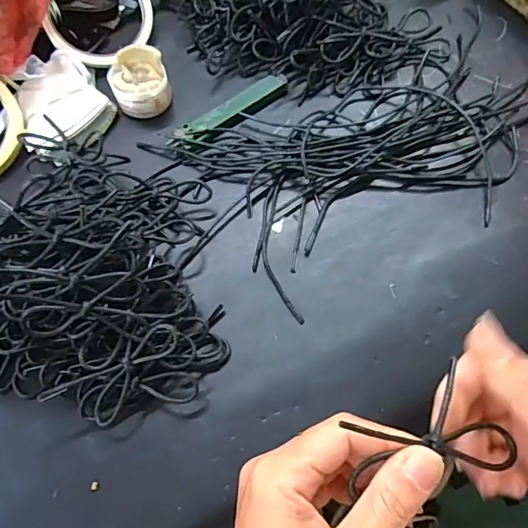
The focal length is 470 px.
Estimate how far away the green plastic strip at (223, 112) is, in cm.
37.9
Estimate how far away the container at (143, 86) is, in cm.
37.8
